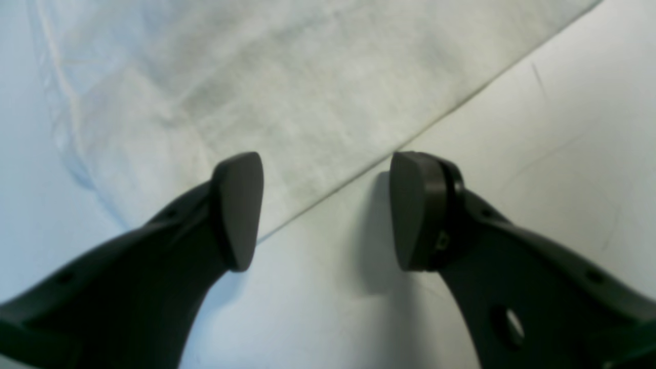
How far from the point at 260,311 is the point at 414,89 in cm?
12.5

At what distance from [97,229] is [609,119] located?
251mm

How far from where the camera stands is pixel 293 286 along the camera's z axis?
13.0cm

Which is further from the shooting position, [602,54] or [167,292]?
[602,54]

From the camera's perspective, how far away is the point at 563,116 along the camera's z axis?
0.107 m

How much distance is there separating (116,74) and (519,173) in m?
0.209

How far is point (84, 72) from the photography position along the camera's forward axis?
16.1 centimetres

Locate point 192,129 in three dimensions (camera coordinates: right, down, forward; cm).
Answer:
(-7.3, -3.0, 14.3)

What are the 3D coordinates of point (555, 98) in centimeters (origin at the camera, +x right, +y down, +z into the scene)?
(8.6, -3.5, 10.7)

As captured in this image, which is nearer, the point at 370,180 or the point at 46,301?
the point at 46,301

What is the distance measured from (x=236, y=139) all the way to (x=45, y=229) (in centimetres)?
14.4

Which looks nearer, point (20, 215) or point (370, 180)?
point (370, 180)

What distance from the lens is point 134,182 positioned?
5.97 inches

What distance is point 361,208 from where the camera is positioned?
0.123 meters

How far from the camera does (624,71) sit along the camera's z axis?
0.335 ft

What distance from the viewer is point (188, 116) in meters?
0.143

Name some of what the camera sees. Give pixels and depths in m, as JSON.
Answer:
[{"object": "bare white tabletop", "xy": [564, 154], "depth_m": 0.106}]

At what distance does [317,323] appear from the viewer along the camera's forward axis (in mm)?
128
